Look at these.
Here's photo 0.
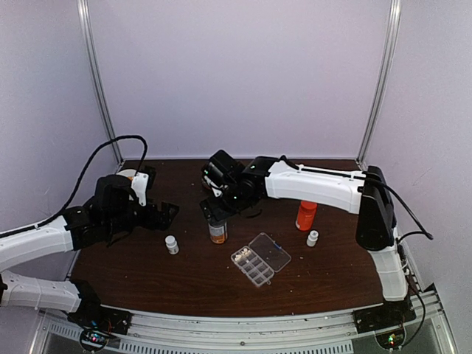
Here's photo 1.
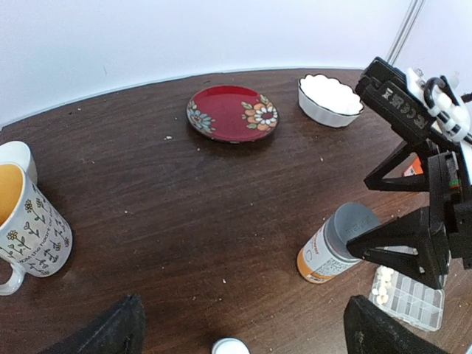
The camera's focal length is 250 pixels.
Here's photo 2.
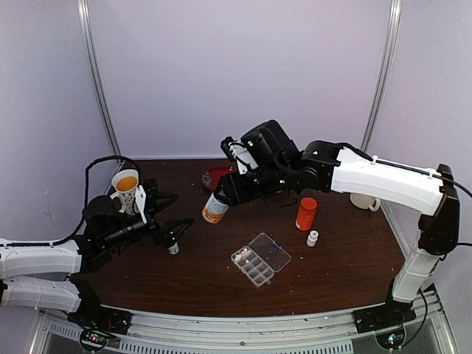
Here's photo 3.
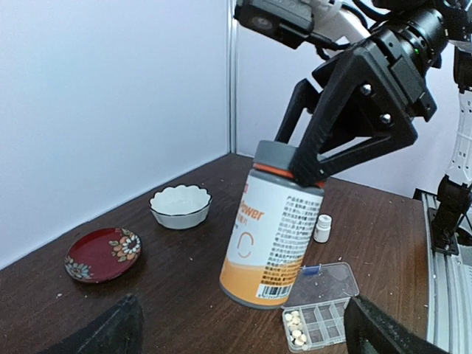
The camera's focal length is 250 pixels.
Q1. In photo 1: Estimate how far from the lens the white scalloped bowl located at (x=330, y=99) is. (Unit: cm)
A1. 49.2

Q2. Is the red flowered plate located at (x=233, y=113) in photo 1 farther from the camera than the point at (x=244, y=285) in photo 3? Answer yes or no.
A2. yes

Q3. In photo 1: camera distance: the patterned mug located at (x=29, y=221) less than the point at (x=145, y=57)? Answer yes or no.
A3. yes

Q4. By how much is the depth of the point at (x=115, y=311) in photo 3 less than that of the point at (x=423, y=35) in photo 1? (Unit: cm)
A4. 49.0

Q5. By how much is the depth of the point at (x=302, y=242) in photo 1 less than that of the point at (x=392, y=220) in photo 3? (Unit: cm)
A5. 22.6

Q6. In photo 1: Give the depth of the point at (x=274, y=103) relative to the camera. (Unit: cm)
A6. 47.0

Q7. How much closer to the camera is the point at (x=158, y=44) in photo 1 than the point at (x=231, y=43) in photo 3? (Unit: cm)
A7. 40.0

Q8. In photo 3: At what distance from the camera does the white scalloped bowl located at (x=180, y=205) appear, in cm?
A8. 57.1

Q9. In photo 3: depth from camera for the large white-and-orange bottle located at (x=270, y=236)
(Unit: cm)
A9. 14.5

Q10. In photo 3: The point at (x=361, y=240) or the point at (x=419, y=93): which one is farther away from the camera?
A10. point at (x=361, y=240)

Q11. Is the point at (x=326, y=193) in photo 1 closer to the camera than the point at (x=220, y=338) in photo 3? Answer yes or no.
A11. no

